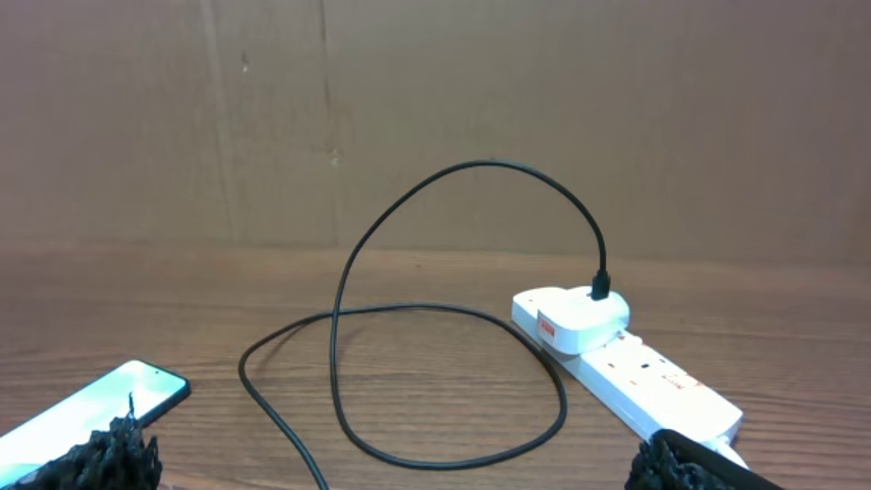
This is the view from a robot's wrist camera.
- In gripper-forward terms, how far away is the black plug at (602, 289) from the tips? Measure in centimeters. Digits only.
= 28.0
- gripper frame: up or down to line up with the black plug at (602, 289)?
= down
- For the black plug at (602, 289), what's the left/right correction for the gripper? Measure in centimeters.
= 15.3 to the right
